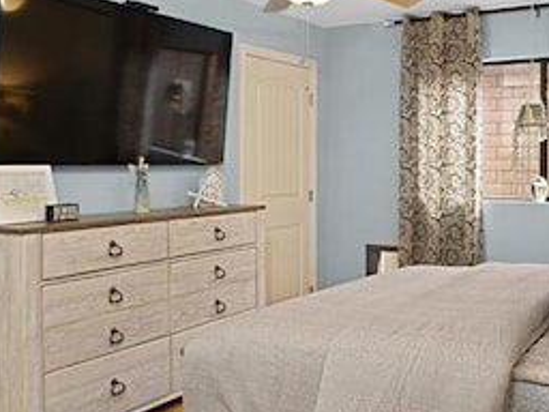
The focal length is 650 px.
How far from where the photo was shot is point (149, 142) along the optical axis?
411cm

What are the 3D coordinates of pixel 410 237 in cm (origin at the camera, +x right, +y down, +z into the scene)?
(113, 25, 518)

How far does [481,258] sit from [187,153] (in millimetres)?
2365

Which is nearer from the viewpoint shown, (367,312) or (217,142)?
(367,312)

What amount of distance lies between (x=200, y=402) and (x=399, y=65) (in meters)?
3.70

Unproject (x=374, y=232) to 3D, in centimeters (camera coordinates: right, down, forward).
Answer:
(88, 23, 554)

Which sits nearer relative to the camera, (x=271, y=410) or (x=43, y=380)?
(x=271, y=410)

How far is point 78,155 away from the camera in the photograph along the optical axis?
3710 millimetres

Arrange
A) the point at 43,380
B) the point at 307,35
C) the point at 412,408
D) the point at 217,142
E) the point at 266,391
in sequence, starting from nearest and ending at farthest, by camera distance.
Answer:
the point at 412,408, the point at 266,391, the point at 43,380, the point at 217,142, the point at 307,35

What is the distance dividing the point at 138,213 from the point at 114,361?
2.89 feet

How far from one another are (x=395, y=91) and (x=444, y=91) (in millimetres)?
494

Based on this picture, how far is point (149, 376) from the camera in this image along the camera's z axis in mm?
3620

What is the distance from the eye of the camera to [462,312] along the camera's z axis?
89.4 inches

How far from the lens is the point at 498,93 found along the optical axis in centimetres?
488

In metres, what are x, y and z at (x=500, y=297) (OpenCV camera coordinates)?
(0.91, 0.36, 2.48)

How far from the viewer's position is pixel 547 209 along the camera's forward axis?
15.2 ft

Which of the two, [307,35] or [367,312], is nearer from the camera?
[367,312]

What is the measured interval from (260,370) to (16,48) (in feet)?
6.96

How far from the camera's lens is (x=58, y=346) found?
10.4 feet

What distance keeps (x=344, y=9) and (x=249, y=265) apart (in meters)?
2.16

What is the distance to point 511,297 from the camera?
2461 mm

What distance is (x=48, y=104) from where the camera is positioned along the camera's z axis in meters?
3.54

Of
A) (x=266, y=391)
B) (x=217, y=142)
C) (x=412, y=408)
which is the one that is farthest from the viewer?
(x=217, y=142)
